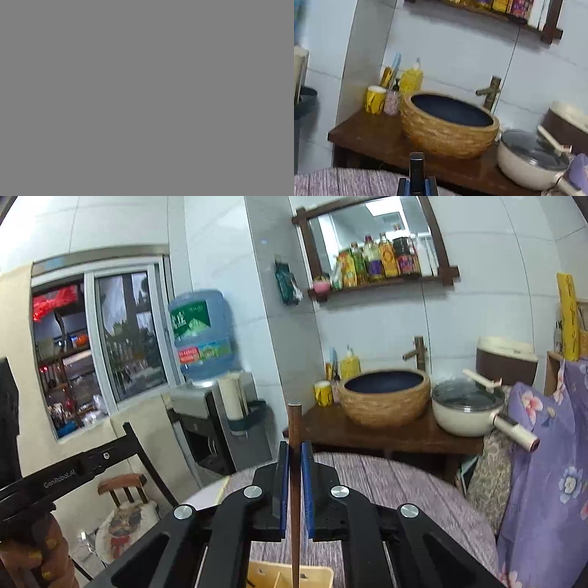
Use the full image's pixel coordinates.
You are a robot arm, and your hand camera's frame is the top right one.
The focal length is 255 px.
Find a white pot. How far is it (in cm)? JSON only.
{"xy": [535, 161], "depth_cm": 75.5}
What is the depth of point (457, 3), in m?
0.997
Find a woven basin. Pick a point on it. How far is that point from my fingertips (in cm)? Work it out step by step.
Where the fingertips would meet: pixel (417, 186), depth ≈ 13.1 cm
Woven basin: pixel (449, 124), depth ≈ 81.4 cm
Forward = object depth − fingertip depth = 81.4 − 13.1 = 68.3 cm
Right of the fingertips ≈ 10.2 cm
Down from the fingertips ≈ -2.1 cm
Total distance = √(forward² + right² + down²) = √(68.3² + 10.2² + (-2.1)²) = 69.1 cm
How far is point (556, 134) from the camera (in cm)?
94.4
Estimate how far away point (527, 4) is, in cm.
91.6
